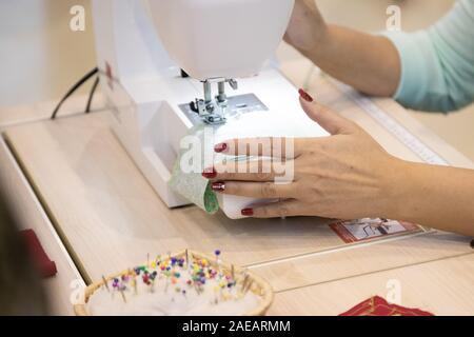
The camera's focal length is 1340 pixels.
Input: How much distance separates the camera from the transparent ruler @ 394,127 in feet? Just the number.
Output: 4.8
Input: Say the depth of the wooden bowl. Give it in feet. Just the number.
Output: 3.7
Input: Estimate the true distance between the metal presser foot @ 213,103 and the wooden bowl @ 238,272. Give it in feet. Just the number.
Output: 0.7
Input: Which is farther away in this picture, the metal presser foot or the pin cushion?
Output: metal presser foot
Input: Camera-to-pixel 337,103 range in feet? Just the number.
Output: 5.0
Input: I need to know which of pixel 342,85 and pixel 346,281 is farther from the camera.
Output: pixel 342,85
Input: i need the depth for the light green fabric piece
Give it in feet. Just the number.
Output: 4.2
Input: Measure the light green fabric piece @ 195,177 to pixel 342,85, straight line. Give it in feet. Just the number.
Output: 1.2
